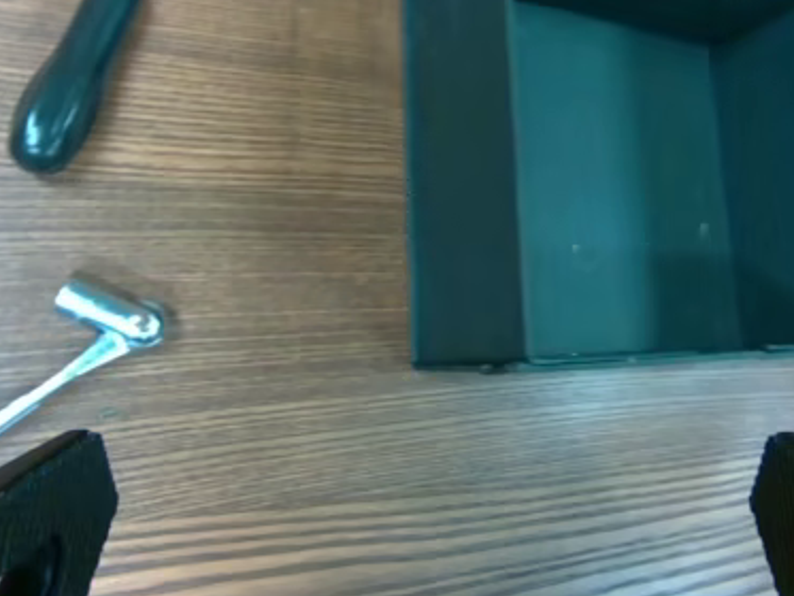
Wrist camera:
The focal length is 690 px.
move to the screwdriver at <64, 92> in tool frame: 12.2 cm to the left / 1.1 cm up / 14.9 cm forward
